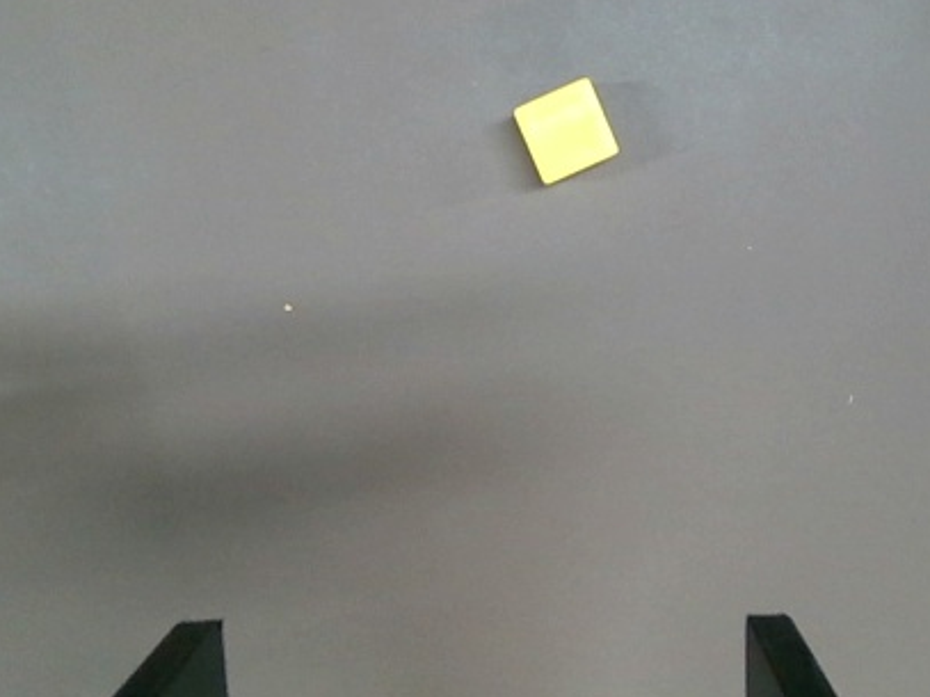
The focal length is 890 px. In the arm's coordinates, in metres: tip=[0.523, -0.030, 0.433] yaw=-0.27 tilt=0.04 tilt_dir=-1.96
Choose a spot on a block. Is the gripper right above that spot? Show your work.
Block: at (563, 124)
Spot straight below the gripper: (525, 299)
Offset right in the picture ~ 0.025 m
Offset up in the picture ~ 0.113 m
Picture right, in the arm's axes = (cos(yaw), sin(yaw)) = (cos(-0.27), sin(-0.27)) = (0.964, -0.267)
Picture up, in the arm's axes = (-sin(yaw), cos(yaw)) = (0.267, 0.964)
Move = offset right * picture right + offset up * picture up = 0.025 * (0.964, -0.267) + 0.113 * (0.267, 0.964) = (0.054, 0.102) m
New position = tip + move = (0.523, -0.030) + (0.054, 0.102) = (0.577, 0.072) m
Length of the move = sqrt(0.054**2 + 0.102**2) = 0.115 m
Lined up (within 0.02 m)? 0.115 >= 0.02, so no
